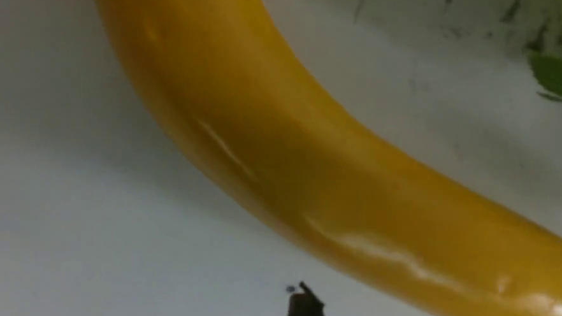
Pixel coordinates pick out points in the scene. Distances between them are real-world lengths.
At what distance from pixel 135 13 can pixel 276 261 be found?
0.254ft

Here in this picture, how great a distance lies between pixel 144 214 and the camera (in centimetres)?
15.2

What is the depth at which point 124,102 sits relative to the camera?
5.83 inches

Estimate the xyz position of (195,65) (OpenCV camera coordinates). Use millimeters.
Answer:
(-18, -19, 120)

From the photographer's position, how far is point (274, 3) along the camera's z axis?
154 mm

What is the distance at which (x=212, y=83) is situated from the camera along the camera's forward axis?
4.75 inches

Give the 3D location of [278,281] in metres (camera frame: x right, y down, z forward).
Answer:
(-0.001, 0.035, 0.161)

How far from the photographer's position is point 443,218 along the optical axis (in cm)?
13.6

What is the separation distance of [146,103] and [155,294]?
56 mm

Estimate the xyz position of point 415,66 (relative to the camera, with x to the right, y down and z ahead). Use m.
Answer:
(0.037, -0.025, 0.164)

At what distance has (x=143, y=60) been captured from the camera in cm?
12.1

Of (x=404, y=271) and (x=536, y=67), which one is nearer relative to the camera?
(x=404, y=271)

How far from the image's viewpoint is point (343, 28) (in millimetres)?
158

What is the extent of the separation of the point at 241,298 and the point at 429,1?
97mm

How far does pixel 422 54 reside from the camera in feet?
0.537

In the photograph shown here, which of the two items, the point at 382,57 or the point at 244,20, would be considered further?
the point at 382,57

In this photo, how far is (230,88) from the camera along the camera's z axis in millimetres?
122

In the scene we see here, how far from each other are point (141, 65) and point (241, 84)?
2.1 cm

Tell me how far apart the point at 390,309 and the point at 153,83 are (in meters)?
0.096

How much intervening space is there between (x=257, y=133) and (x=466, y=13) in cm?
7.8
